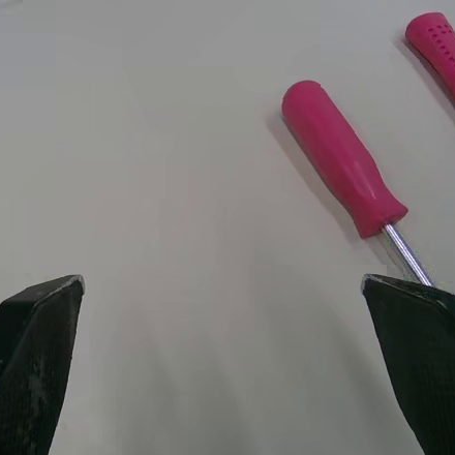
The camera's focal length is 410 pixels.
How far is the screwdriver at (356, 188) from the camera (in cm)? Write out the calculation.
Actual size ≈ 2.1 cm
Edge pixels: (339, 201), (379, 174)
Apparent size = √((379 − 339)² + (201 − 174)²) = 48 px
Distance from the camera = focal length × actual size ÷ apparent size = 410 × 2.1 ÷ 48 = 17.9 cm
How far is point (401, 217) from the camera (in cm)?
18.1
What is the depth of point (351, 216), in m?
0.193
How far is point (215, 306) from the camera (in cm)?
17.2
